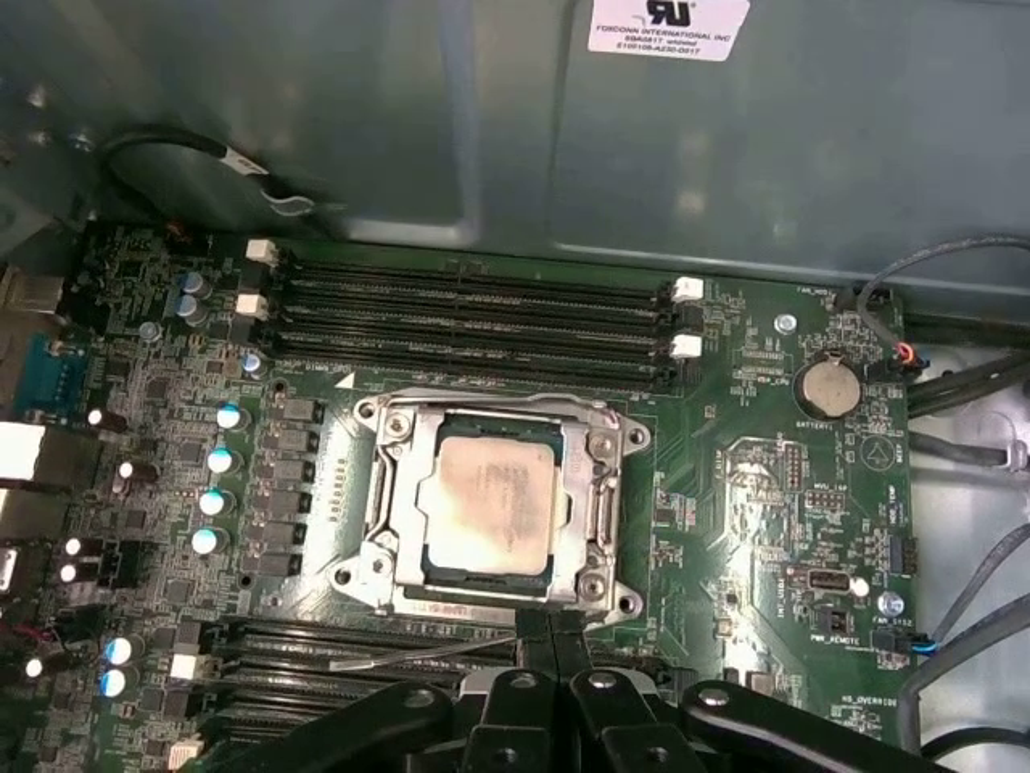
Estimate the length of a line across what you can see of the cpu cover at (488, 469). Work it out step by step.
Physical size: about 7.0 cm
Endpoints: (482, 606), (492, 394)
Size in the image = sqrt((492 - 482)^2 + (606 - 394)^2) = 212 px
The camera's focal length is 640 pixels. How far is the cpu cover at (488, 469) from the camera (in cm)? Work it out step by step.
Depth = focal length * physical size / size in the image = 640 * 7.0 / 212 = 21.1 cm
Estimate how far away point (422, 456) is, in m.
0.212
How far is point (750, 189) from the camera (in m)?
0.183
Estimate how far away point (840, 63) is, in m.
0.134
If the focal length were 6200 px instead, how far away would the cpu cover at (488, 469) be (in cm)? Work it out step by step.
Depth = focal length * physical size / size in the image = 6200 * 7.0 / 212 = 204.7 cm
